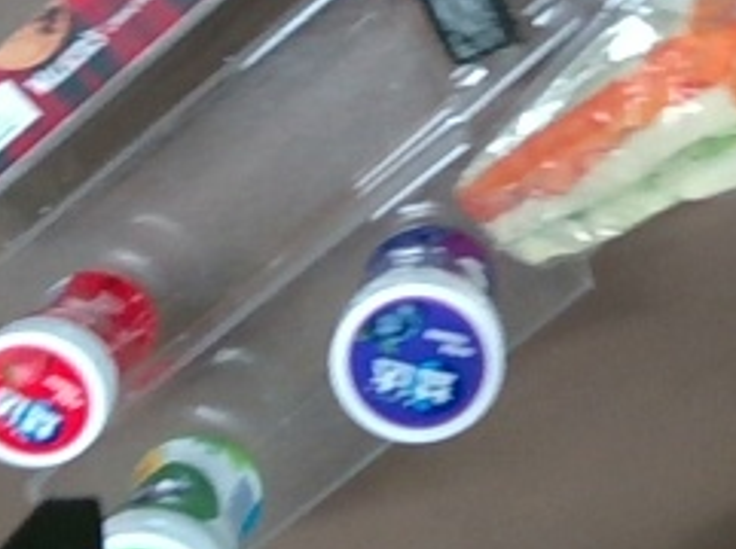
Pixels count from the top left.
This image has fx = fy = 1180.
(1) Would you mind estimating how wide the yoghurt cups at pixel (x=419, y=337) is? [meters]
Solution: Looks like 0.054 m.
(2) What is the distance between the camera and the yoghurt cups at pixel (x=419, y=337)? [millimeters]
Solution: I'd estimate 377 mm.
